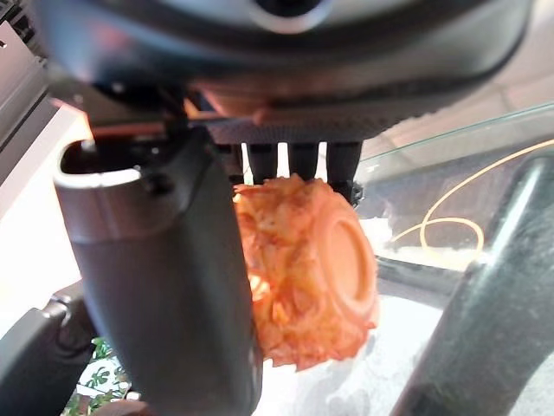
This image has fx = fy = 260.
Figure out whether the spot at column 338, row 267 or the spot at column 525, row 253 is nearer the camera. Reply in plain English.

The spot at column 338, row 267, I think.

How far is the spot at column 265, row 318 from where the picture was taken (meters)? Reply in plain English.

The camera is 0.089 m from the spot at column 265, row 318.

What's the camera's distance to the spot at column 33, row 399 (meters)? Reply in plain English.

0.106 m.

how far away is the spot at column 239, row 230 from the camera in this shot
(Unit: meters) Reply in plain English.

Maybe 0.070 m.

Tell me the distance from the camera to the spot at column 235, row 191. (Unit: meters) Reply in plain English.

Estimated at 0.109 m.

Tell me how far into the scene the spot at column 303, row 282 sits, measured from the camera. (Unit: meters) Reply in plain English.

I'd say 0.089 m.

